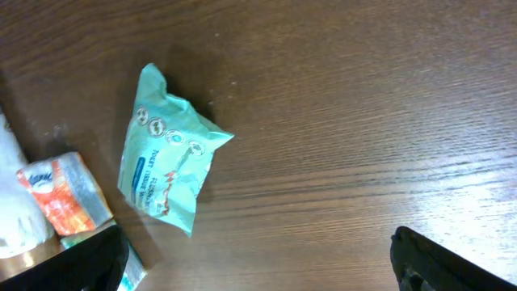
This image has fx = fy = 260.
Q: Relative to the hand, does the green-white packet at column 174, row 138 fall on the left or right?
A: Left
Q: In the approach direction, what's the distance between the fingertips and the green-white packet at column 174, row 138 (centimetres)?
A: 9.7 cm
